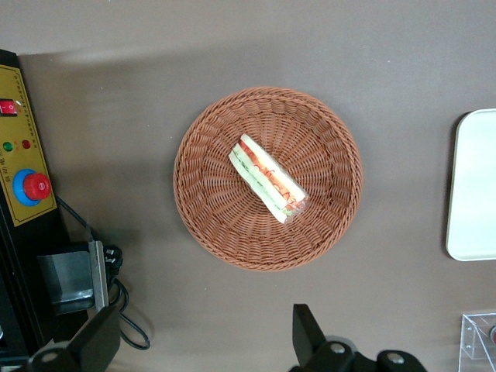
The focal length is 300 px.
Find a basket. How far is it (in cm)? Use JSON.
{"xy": [226, 208], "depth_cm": 52.3}
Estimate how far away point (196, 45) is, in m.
0.47
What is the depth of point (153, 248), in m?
0.56
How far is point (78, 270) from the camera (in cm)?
50.2
